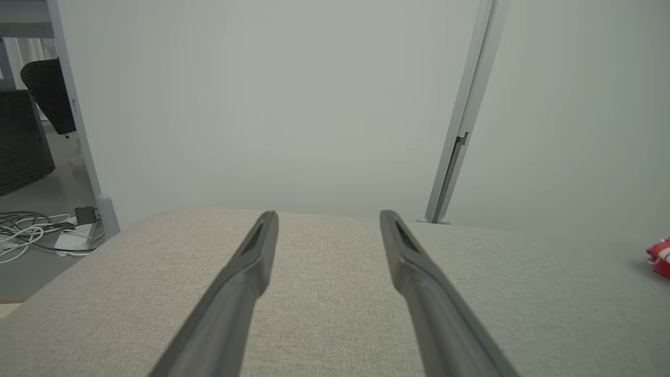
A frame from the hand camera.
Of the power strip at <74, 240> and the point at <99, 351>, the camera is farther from the power strip at <74, 240>.
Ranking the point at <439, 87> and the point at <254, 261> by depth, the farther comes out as the point at <439, 87>.
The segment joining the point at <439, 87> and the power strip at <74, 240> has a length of 136.2 centimeters.
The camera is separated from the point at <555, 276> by 34.4 centimeters.
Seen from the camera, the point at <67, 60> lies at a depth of 54.2 centimeters.
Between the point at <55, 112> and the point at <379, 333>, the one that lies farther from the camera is the point at <55, 112>.
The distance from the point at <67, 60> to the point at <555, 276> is 100.7 centimeters.
